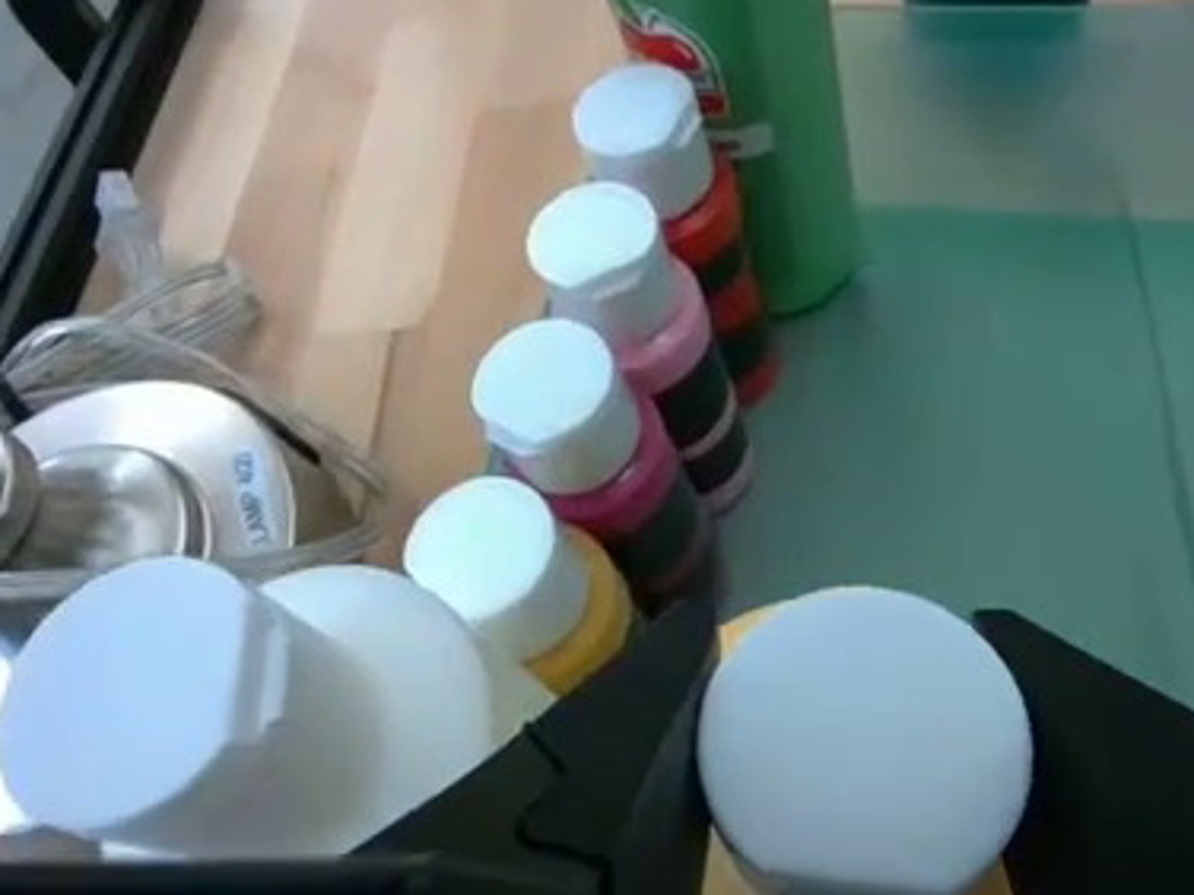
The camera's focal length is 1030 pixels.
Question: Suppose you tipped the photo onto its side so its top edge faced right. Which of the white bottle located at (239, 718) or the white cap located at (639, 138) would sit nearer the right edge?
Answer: The white cap.

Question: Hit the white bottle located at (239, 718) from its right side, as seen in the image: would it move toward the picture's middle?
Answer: No.

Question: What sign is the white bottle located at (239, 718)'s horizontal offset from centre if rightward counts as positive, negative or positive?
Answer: Negative.

